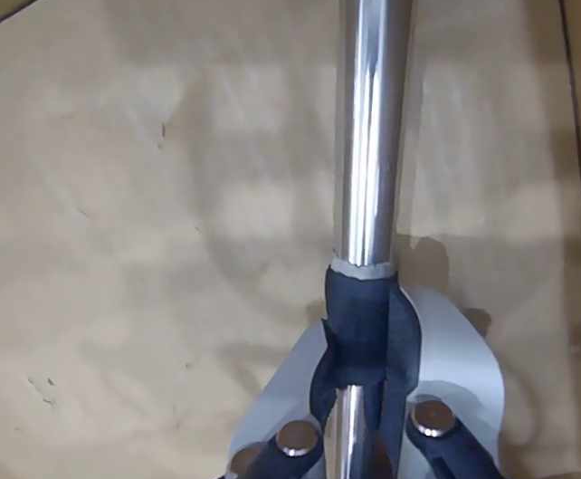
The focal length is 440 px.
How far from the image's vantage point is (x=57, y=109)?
15.0 cm

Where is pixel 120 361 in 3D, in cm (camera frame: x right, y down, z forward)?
(-6.3, 4.7, 17.1)

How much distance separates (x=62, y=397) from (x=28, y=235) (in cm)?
6.4

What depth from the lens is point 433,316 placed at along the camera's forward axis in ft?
0.346

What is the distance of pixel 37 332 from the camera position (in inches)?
6.86

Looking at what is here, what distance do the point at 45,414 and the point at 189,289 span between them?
0.277 ft

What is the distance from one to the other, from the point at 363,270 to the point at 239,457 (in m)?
0.052

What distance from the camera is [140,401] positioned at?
175 millimetres

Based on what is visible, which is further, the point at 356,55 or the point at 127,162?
the point at 127,162

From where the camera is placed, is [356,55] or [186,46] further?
[186,46]

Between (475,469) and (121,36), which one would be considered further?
(121,36)

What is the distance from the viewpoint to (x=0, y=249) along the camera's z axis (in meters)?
0.168

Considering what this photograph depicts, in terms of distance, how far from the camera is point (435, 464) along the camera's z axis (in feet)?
0.251

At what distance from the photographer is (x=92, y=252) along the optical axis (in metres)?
0.161

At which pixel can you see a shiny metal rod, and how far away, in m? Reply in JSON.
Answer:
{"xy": [372, 93], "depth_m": 0.098}

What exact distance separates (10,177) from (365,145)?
11.9 cm

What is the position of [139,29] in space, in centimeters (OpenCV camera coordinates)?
(-4.2, -5.7, 13.9)

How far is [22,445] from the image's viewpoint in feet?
0.629
